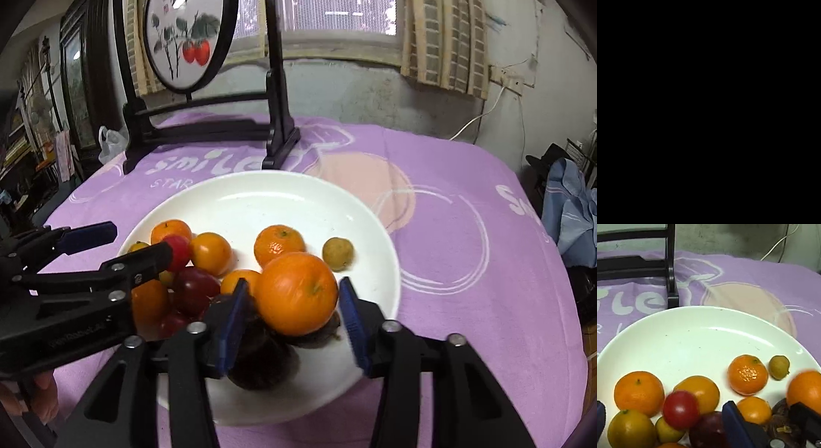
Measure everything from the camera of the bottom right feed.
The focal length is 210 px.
> does the white plate at (696, 335) sit closer to the lens than the red tomato at (681, 409) does
No.
> Say how far the red tomato at (681, 409) is from the white plate at (696, 335). (Unit: m) Reply in plain English.
About 0.13 m, straight-line.
> Does the spot at (647, 292) or the spot at (627, 386) sit farther from the camera? Reply in plain English.
The spot at (647, 292) is further.
